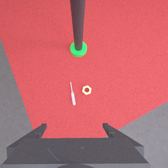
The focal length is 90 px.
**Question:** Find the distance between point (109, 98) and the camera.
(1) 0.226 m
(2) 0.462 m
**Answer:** 2

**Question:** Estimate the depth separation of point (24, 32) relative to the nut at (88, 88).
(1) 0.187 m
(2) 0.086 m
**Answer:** 2

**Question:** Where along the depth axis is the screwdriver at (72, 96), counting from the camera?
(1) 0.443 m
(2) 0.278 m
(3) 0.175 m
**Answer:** 1

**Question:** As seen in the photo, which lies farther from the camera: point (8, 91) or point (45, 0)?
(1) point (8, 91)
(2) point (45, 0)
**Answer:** 1

